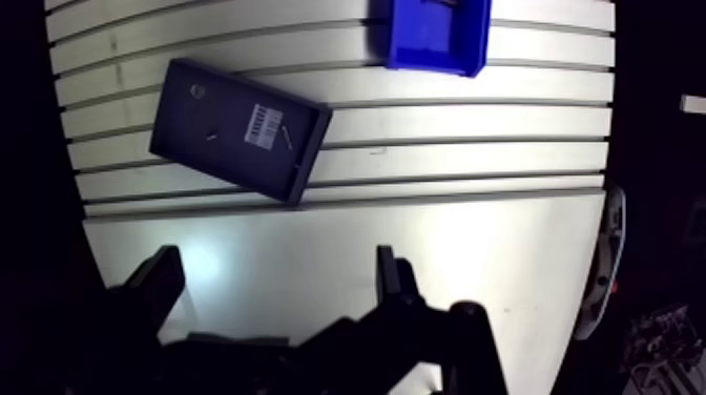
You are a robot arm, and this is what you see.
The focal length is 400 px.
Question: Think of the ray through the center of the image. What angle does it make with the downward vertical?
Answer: Roughly 20 deg.

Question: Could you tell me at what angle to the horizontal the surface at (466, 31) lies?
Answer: Roughly 80 deg.

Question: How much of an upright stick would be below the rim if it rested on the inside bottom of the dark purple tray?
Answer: Roughly 0.024 meters.

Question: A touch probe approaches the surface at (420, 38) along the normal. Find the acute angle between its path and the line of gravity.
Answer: Roughly 1 deg.

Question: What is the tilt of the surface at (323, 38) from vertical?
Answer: Roughly 90 deg.

